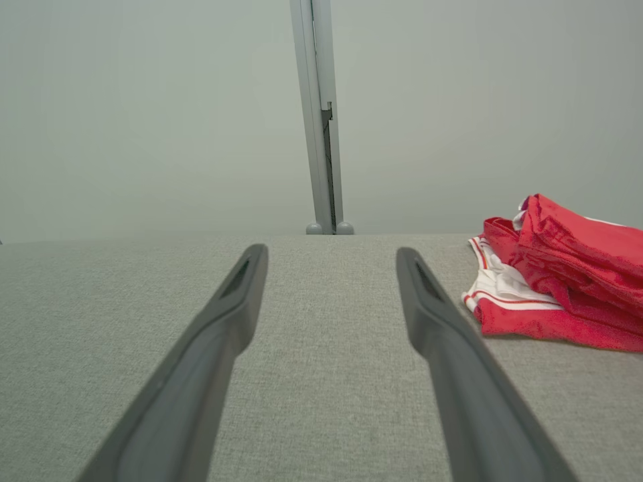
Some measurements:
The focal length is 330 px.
Answer this for the image: the spot at pixel column 178, row 395 closer to the camera than the garment at column 611, row 295? Write 1 for yes and 0 for no.

1

Could you check if the spot at pixel column 293, row 329 is closer to the camera than 20 centimetres? Write 1 for yes and 0 for no.

0

Depth to the spot at pixel column 374, row 354, please. (Unit: centimeters)

25.1 centimetres

How much distance lies between the garment at column 611, row 295 and the spot at pixel column 293, row 329, point to point? (Unit: centimeters)

25.0 centimetres

